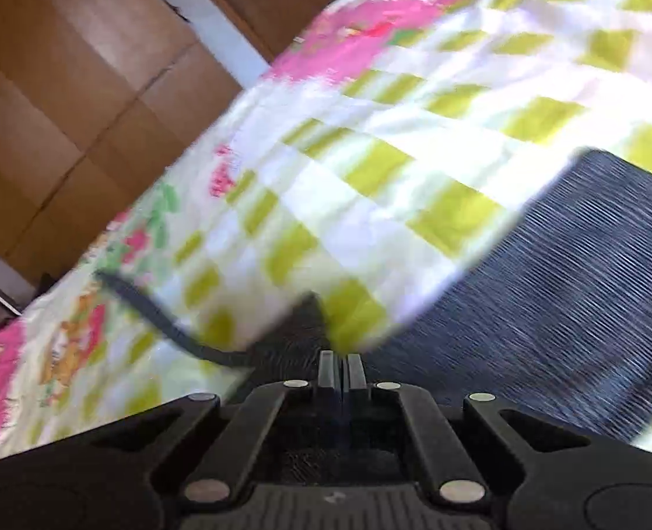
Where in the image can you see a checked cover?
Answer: (x=447, y=102)
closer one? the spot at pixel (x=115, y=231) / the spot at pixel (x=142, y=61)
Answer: Should be the spot at pixel (x=115, y=231).
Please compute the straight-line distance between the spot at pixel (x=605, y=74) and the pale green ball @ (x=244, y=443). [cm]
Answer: I can't answer that: there isn't a pale green ball in the photo.
